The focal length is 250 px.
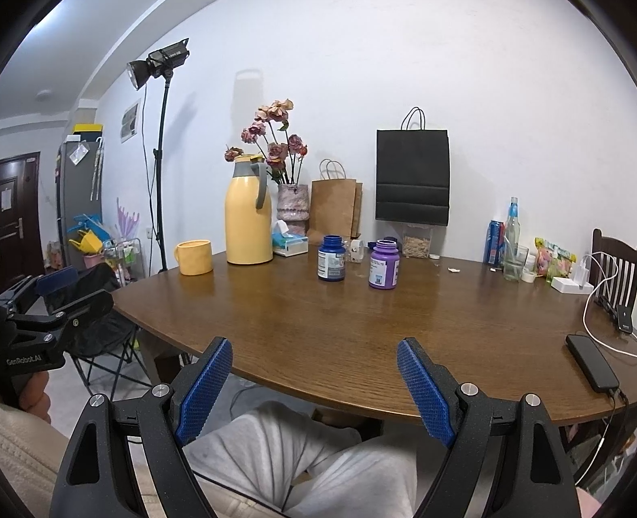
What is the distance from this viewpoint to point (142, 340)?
47.3 cm

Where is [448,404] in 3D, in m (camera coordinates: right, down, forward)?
(0.043, 0.047, 0.063)

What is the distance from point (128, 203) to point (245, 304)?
1.99m

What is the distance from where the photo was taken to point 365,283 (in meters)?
0.56

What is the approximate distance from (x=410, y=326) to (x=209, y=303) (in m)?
0.35

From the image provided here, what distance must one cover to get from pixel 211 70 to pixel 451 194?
1454mm

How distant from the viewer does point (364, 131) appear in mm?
877

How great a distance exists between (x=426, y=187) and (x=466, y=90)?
0.49 m

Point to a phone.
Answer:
(593, 369)

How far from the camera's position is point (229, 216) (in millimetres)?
650

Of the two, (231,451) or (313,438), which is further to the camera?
(313,438)

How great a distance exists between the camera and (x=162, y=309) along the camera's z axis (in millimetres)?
389

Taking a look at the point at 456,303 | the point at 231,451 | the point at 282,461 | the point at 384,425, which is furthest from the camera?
the point at 384,425

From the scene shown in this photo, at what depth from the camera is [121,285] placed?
149.1cm

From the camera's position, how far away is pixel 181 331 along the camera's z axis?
32.7cm

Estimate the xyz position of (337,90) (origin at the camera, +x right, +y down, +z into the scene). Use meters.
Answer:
(0.083, -0.707, 0.870)

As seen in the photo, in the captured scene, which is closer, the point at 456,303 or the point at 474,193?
the point at 456,303

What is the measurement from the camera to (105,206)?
6.062 feet
